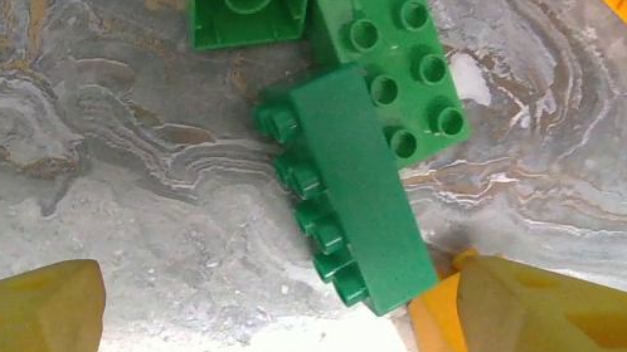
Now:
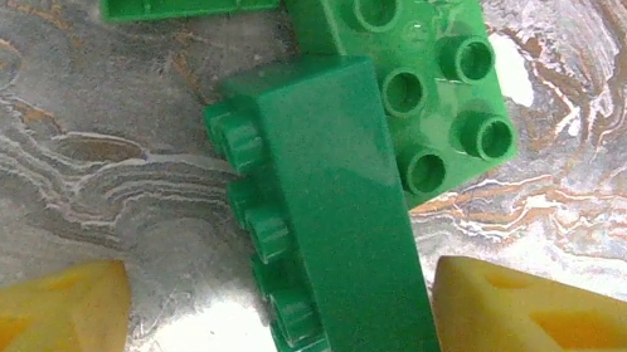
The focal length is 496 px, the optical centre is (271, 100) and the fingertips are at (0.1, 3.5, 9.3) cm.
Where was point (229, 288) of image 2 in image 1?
[271, 235]
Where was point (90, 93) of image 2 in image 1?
[178, 98]
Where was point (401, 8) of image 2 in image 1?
[380, 36]
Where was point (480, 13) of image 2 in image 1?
[437, 38]
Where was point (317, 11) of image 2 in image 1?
[327, 40]
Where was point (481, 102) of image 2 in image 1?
[440, 97]
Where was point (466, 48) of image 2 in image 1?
[427, 61]
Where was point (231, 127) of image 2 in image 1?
[276, 111]
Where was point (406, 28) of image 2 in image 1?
[386, 49]
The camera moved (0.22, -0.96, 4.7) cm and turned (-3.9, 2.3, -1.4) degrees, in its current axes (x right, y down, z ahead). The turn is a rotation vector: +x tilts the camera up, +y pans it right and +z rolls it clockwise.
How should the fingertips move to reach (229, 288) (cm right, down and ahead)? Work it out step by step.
Match in image 1: (271, 235)
Lens distortion: small
With the camera's turn undone = (271, 235) rotated by (3.9, -2.3, 1.4) degrees = (248, 199)
Shift in y = 199 - 288 = -89 px
Pixels from centre = 199 - 100 = 99 px
Depth = (focal length * move down - pixels from centre * move ahead) / shift = (496 * (-0.96) - 99 * 4.7) / (-89) = (-476.16 - 465.3) / (-89) = -941.46 / (-89) = 10.6 cm
Right of the camera = (x - centre x) * depth / focal length = (229 - 271) * 10.6 / 496 = -0.9 cm
Down from the camera = (y - centre y) * depth / focal length = (288 - 100) * 10.6 / 496 = 4.0 cm
Offset = (right, down, depth) - fingertips = (-0.9, 4.0, 10.6) - (0.1, 3.5, 9.3) = (-1.0, 0.5, 1.3) cm
Would the fingertips close on that exact spot? maybe
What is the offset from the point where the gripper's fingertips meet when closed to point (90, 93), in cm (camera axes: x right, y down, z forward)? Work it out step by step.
Match in image 1: (178, 98)
Lens distortion: small
With the camera's turn undone = (178, 98) rotated by (3.9, -2.3, 1.4) degrees = (157, 61)
Shift in x = 157 - 90 = 67 px
Pixels from centre = 157 - 271 = -114 px
Depth = (focal length * move right - pixels from centre * move ahead) / shift = (496 * 0.22 - (-114) * 4.7) / 67 = (109.12 - (-535.8)) / 67 = 644.92 / 67 = 9.6 cm
Right of the camera = (x - centre x) * depth / focal length = (90 - 271) * 9.6 / 496 = -3.5 cm
Down from the camera = (y - centre y) * depth / focal length = (93 - 100) * 9.6 / 496 = -0.1 cm
Offset = (right, down, depth) - fingertips = (-3.5, -0.1, 9.6) - (0.1, 3.5, 9.3) = (-3.6, -3.6, 0.3) cm
Would the fingertips close on that exact spot? no
